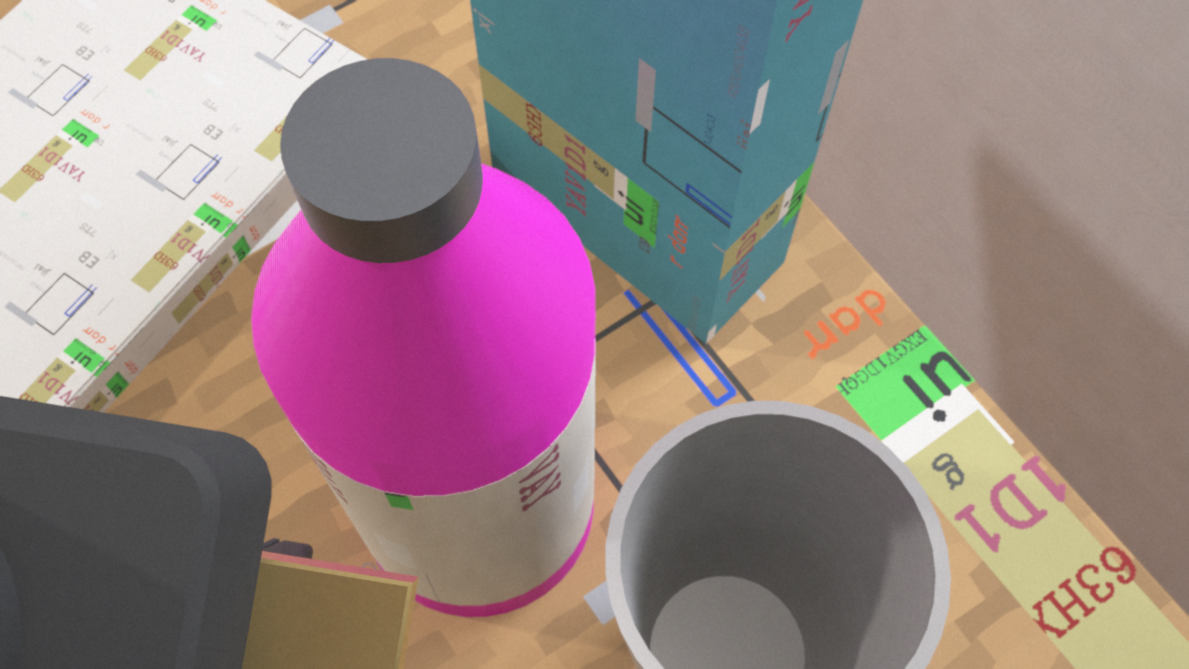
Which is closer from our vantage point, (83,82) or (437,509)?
(437,509)

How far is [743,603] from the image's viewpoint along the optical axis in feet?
1.101

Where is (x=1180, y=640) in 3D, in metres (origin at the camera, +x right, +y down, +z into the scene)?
(0.163, 0.085, 0.336)

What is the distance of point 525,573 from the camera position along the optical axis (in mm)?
309

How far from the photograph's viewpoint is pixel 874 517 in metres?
0.266

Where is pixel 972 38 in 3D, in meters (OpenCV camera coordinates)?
(0.256, -0.201, 0.818)

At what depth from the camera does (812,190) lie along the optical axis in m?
1.128

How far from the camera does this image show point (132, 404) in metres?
0.365

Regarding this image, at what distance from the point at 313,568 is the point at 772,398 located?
0.754ft

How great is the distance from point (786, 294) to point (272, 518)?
0.561 feet

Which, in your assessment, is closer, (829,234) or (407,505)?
(407,505)

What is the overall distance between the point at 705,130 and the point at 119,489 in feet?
0.601

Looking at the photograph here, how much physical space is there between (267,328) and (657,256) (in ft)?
0.501

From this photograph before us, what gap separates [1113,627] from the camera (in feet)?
1.106

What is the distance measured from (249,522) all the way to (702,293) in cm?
21.9

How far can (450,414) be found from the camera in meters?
0.215

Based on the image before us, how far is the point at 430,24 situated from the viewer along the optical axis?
1.402 feet

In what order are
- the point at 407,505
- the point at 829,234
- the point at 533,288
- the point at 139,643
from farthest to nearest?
the point at 829,234, the point at 407,505, the point at 533,288, the point at 139,643

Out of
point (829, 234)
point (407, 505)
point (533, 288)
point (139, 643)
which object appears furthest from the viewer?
point (829, 234)

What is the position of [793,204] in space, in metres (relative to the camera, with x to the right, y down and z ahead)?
(0.057, -0.037, 0.346)

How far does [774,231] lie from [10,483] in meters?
0.250

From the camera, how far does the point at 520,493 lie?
253 mm
